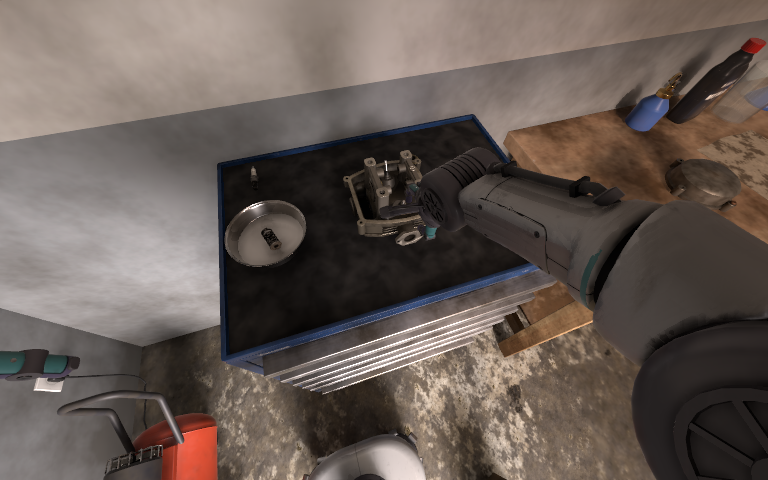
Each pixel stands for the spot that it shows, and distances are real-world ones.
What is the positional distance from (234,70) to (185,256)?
0.65 m

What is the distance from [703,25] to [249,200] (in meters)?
1.30

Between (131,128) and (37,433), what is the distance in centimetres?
103.2

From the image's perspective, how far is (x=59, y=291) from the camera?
2.849 feet

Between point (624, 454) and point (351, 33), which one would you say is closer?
point (351, 33)

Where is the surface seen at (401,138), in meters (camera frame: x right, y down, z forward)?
(0.046, -0.267, 0.741)

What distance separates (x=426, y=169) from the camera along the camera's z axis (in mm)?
684

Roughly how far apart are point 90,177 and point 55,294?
56.0cm

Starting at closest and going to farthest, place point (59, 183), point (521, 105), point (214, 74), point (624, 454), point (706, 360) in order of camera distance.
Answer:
point (706, 360) < point (214, 74) < point (59, 183) < point (521, 105) < point (624, 454)

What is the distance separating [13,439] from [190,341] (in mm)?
592

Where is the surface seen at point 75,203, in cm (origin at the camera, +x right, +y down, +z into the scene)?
(-70.7, -8.4, 64.6)

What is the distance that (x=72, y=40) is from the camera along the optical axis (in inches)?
16.80

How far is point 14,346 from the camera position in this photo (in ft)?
2.82

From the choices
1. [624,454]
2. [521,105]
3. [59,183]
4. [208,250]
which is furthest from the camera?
[624,454]

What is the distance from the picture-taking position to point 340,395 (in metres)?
1.27

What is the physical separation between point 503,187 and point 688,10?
3.405ft

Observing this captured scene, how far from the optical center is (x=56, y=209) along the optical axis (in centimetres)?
64.3

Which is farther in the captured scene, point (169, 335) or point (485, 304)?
point (169, 335)

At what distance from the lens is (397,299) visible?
0.51 m

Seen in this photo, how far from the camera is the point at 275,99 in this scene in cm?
59.1

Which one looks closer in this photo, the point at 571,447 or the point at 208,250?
the point at 208,250

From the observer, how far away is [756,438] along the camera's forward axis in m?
0.08

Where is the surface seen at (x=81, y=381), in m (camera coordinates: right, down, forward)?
(-1.108, 0.518, 1.031)
